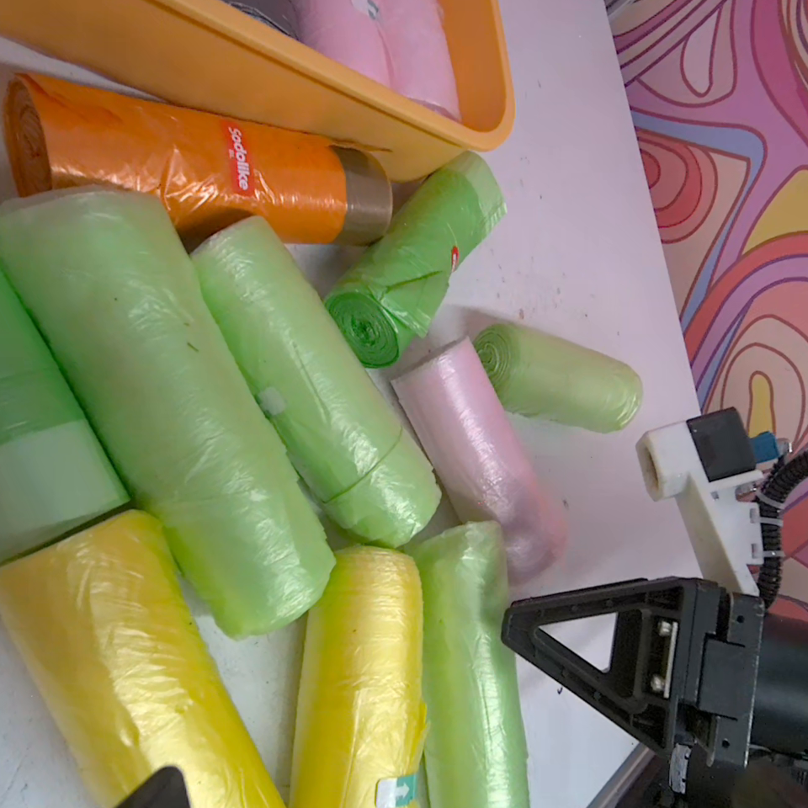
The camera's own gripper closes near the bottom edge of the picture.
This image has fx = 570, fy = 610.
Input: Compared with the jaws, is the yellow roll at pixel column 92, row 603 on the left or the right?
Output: Left.
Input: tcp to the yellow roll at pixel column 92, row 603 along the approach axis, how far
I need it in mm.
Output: About 67 millimetres.
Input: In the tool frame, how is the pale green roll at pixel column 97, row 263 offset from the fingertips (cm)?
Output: 10.8 centimetres to the left, 6.6 centimetres up, 11.7 centimetres forward.
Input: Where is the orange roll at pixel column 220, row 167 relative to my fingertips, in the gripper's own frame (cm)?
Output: 9.0 centimetres to the left, 9.1 centimetres up, 18.0 centimetres forward.
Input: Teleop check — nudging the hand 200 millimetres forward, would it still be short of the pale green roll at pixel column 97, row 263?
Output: No.
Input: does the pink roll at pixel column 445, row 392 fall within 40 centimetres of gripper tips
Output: Yes.
